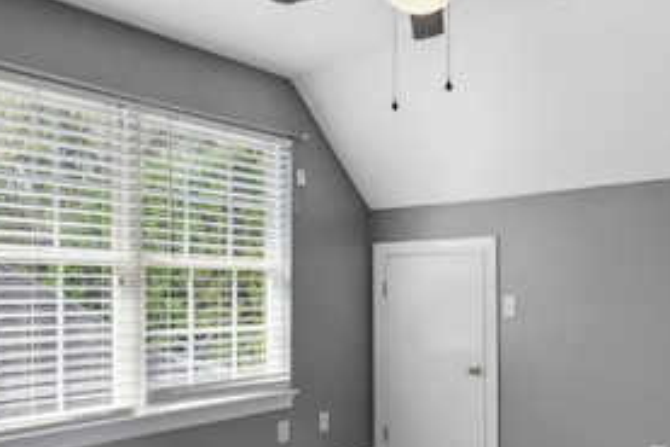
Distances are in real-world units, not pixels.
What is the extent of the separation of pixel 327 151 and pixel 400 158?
0.50 m

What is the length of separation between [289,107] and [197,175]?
2.71 ft

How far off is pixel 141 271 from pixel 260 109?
123cm

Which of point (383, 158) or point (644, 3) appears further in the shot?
point (383, 158)

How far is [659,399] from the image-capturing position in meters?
3.72

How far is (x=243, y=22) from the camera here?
3.81 meters

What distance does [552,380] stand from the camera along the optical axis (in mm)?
4161

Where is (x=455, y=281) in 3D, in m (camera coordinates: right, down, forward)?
(0.78, 0.38, 4.66)

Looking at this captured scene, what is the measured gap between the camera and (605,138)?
12.6 ft

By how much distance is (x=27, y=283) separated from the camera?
3401 mm

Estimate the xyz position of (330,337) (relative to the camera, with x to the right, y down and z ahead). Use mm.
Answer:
(-21, 750, 4805)

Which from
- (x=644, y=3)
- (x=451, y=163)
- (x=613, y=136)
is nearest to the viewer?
(x=644, y=3)

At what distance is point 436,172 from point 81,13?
213 centimetres

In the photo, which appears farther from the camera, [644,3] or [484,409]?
[484,409]

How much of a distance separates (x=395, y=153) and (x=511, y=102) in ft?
3.02

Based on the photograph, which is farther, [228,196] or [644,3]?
[228,196]

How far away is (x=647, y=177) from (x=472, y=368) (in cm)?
154

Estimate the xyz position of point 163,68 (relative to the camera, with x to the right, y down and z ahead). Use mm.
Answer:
(-869, -779, 4012)

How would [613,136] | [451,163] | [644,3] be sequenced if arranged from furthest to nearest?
[451,163] > [613,136] > [644,3]

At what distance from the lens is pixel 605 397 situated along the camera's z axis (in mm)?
3929

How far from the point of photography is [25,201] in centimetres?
342

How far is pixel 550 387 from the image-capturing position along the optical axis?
417cm

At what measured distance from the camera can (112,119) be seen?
3783 millimetres
